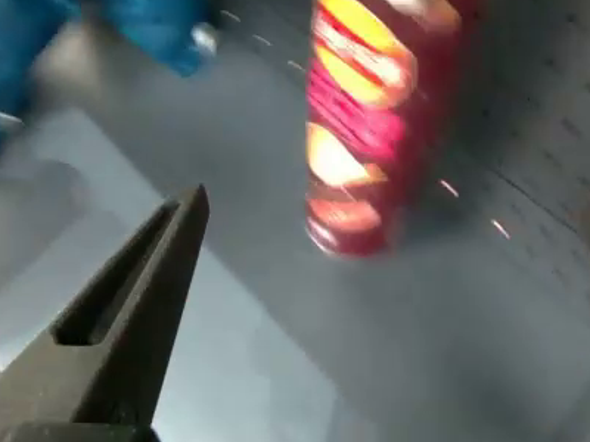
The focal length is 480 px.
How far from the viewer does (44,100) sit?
416 millimetres

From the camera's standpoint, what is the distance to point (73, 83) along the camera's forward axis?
0.43 m

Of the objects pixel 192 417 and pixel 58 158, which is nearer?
pixel 192 417

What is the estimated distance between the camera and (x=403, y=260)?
34.2 centimetres

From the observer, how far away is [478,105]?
294mm

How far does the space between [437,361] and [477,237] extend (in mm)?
105

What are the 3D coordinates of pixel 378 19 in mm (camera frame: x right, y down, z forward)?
(34, -82, 192)

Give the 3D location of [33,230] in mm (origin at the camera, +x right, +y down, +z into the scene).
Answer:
(-172, 6, 348)

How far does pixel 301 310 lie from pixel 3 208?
8.47 inches

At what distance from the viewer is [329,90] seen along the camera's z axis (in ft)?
0.80

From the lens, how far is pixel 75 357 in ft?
0.26

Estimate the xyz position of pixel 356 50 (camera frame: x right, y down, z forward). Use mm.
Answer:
(28, -75, 211)

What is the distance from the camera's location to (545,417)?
0.28 meters

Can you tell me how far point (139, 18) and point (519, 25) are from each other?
0.30 m

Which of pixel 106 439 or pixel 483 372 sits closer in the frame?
pixel 106 439

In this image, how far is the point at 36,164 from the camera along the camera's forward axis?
1.246ft

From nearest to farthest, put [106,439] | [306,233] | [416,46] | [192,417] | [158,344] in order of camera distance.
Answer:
[106,439]
[158,344]
[416,46]
[192,417]
[306,233]

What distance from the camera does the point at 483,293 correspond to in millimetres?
329

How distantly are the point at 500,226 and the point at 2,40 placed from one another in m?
0.37

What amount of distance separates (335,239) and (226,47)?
0.793 feet

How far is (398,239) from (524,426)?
0.15 m

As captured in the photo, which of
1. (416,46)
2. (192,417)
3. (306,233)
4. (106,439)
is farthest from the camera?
(306,233)

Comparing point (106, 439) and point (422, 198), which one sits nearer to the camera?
point (106, 439)
